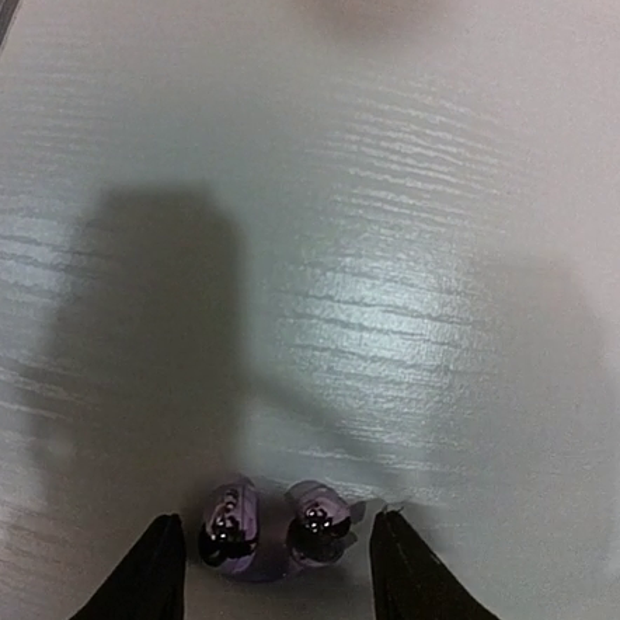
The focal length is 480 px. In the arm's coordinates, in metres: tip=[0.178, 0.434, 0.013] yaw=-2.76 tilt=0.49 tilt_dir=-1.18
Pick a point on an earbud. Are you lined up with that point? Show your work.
Earbud: at (230, 526)
Where the gripper would land: (277, 535)
Error right in the picture ≈ -0.009 m
Error up in the picture ≈ 0.006 m
Picture right, in the arm's axes = (cos(yaw), sin(yaw)) = (cos(-2.76), sin(-2.76)) = (-0.928, -0.372)
Picture up, in the arm's axes = (-sin(yaw), cos(yaw)) = (0.372, -0.928)
Move = error right * picture right + error up * picture up = -0.009 * (-0.928, -0.372) + 0.006 * (0.372, -0.928) = (0.011, -0.002) m
New position = tip + move = (0.178, 0.434) + (0.011, -0.002) = (0.189, 0.432) m
Distance to move = sqrt(0.011^2 + (-0.002)^2) = 0.011 m
Lined up (within 0.02 m)? 0.011 < 0.02, so yes
